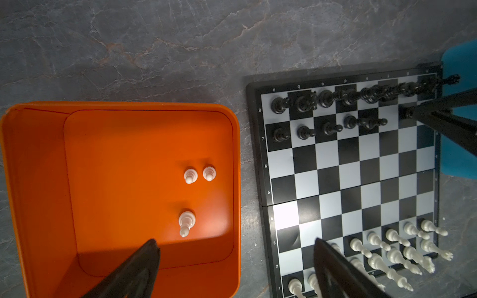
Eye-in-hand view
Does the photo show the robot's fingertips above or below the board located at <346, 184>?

Below.

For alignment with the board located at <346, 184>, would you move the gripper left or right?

Right.

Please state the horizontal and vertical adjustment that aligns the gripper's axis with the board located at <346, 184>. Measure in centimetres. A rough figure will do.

Right by 15 centimetres and down by 5 centimetres.

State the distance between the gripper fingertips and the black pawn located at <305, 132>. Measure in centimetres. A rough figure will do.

Around 15 centimetres.

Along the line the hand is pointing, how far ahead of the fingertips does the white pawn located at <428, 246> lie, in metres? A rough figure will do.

Around 0.10 metres.

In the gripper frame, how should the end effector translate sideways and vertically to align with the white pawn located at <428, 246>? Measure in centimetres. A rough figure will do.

Right by 29 centimetres and down by 14 centimetres.

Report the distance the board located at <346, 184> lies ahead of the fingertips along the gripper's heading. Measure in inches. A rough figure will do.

Around 5 inches.

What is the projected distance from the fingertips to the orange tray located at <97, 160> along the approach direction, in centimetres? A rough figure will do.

Around 10 centimetres.

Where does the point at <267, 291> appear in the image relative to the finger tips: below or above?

Below.

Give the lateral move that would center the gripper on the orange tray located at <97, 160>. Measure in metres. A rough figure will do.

Left by 0.15 metres.

